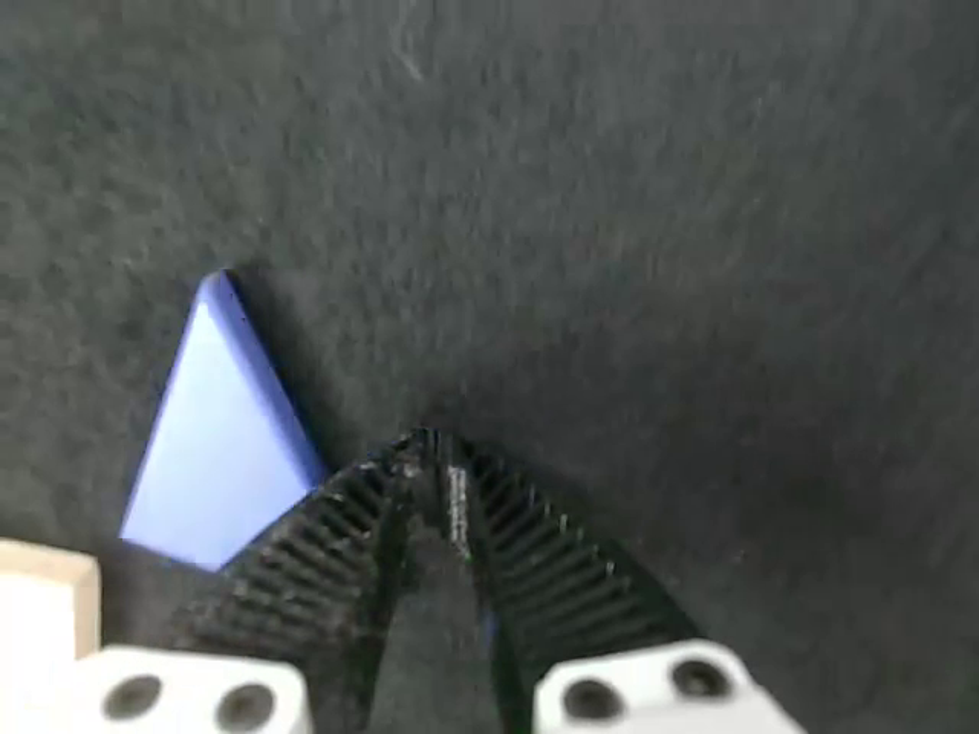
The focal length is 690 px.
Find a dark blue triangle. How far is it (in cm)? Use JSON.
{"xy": [222, 438], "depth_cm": 11.4}
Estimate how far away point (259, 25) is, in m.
0.094
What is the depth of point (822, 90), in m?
0.098
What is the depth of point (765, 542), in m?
0.123
